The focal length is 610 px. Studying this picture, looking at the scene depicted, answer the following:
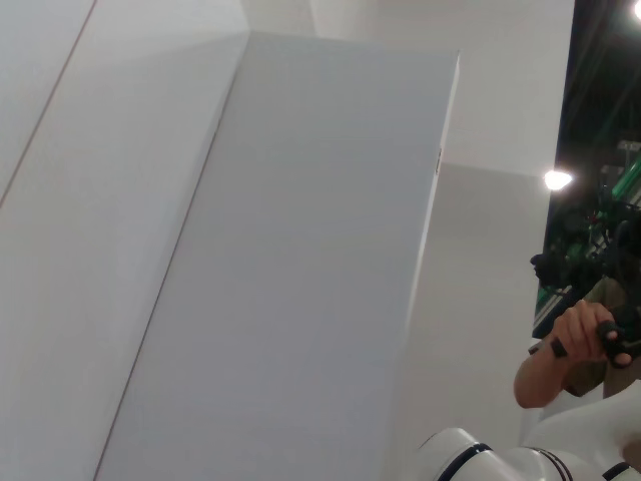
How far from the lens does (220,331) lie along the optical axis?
941mm

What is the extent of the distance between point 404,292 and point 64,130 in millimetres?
521

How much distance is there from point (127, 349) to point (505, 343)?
1.351 meters

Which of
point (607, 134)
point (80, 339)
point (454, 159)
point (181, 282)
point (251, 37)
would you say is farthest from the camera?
point (607, 134)

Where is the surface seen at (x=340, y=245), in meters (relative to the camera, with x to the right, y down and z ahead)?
(0.042, 0.002, 0.970)

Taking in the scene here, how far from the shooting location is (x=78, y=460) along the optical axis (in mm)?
827

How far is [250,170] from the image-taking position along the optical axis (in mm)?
1044

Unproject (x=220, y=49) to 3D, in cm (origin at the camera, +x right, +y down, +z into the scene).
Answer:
(-16.0, -33.5, 105.7)

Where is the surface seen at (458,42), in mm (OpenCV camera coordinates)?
(560, -781, 2384)

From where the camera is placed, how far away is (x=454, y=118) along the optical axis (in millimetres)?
2258

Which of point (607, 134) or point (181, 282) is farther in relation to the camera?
point (607, 134)

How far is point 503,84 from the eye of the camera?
2.282 meters

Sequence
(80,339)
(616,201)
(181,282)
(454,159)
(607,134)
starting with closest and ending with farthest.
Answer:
(80,339) → (181,282) → (616,201) → (454,159) → (607,134)

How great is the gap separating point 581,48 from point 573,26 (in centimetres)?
18.6

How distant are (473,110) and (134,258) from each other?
169.2cm

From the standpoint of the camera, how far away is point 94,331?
817 mm

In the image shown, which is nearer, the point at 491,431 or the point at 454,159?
the point at 491,431

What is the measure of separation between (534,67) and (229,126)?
1611 mm

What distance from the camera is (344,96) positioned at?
107.9 centimetres

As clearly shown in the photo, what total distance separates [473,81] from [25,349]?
199.8 centimetres

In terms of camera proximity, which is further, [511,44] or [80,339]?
[511,44]

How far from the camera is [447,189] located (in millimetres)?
2155

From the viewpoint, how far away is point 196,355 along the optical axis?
0.931 metres
